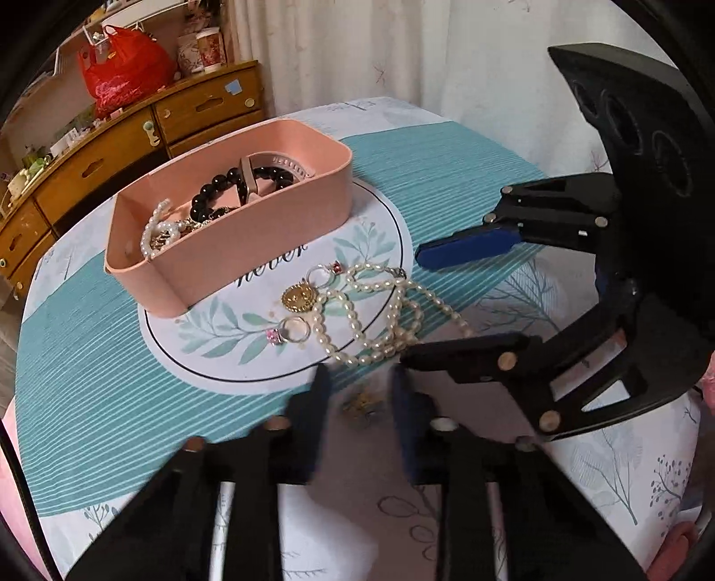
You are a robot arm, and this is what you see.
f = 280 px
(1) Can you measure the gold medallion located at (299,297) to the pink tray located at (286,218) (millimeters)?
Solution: About 47 mm apart.
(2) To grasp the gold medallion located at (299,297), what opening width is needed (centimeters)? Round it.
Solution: Around 2 cm across.
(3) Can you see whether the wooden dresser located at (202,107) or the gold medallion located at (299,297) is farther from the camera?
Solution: The wooden dresser is the more distant one.
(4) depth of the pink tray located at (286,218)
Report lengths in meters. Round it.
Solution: About 0.15 m.
